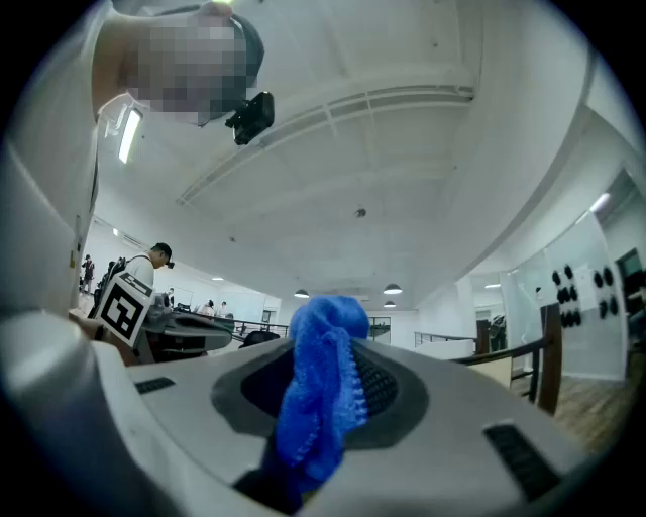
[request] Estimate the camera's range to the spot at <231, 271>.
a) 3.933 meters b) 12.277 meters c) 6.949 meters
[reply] a) 3.933 meters
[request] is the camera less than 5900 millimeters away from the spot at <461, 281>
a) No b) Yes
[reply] b) Yes
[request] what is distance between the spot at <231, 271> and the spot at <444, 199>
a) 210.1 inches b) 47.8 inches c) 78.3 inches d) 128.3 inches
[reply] a) 210.1 inches
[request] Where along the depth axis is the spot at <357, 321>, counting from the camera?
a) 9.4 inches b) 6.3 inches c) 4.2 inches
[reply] c) 4.2 inches
